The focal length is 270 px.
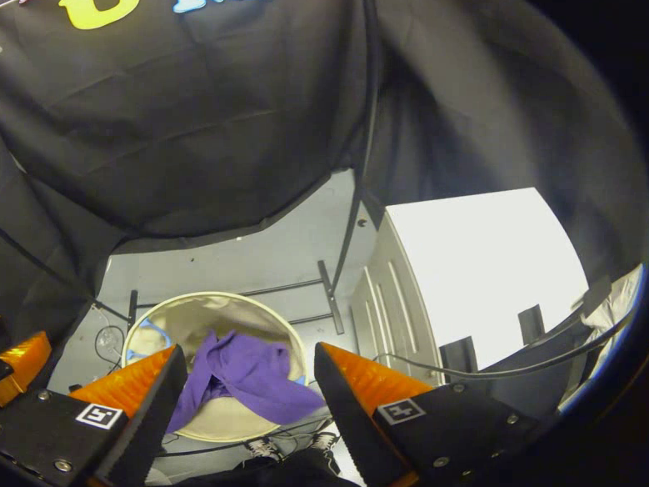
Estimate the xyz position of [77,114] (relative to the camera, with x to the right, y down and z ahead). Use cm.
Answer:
(-86.3, -55.2, 54.9)

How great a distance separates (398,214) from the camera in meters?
0.52

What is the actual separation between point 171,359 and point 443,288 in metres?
0.41

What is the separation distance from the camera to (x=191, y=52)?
60.8 centimetres

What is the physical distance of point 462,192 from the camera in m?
0.82

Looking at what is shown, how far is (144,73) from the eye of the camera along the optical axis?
0.59 m

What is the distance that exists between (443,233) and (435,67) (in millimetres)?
642

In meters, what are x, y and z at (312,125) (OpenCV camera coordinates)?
(-0.026, -0.564, 1.041)

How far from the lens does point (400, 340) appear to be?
49.5 cm

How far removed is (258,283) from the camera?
1.01m

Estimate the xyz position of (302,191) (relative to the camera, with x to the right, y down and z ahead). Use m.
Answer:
(-0.099, -0.286, 1.274)

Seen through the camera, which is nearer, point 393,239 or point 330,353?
point 330,353

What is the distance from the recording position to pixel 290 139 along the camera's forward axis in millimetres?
1021

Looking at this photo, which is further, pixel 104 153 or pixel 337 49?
pixel 337 49

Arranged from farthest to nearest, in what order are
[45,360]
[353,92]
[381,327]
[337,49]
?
[353,92] > [337,49] > [381,327] > [45,360]

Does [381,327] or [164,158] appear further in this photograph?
[164,158]

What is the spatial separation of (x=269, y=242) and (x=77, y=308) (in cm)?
93.1

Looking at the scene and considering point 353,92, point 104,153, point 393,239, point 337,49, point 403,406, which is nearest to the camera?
point 403,406

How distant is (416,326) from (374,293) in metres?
0.24

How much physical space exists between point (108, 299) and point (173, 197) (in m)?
0.60

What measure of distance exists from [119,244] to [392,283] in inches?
47.58

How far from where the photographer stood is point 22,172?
19.72 inches

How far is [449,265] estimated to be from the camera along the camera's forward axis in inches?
17.58
